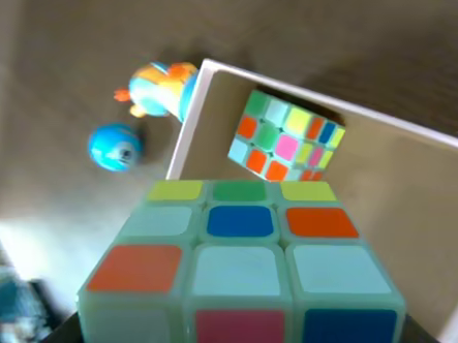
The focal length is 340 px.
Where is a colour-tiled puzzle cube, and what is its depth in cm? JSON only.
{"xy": [285, 142], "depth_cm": 23.1}
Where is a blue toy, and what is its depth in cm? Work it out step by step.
Position in the image: (116, 145)
Edges: (97, 129), (133, 164)
Apparent size = √((133 - 97)² + (164 - 129)²) = 50 px
Real size ≈ 5.9 cm
Distance = focal length × real size / apparent size = 340 × 5.9 / 50 = 40.1 cm
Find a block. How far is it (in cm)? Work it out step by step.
Position in the image: (349, 306)
Edges: (294, 300), (404, 301)
Apparent size = √((404 - 294)² + (301 - 300)²) = 110 px
Real size ≈ 1.9 cm
Distance = focal length × real size / apparent size = 340 × 1.9 / 110 = 5.9 cm
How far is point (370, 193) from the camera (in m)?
0.248
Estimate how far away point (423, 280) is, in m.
0.224
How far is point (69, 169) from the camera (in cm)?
56.3
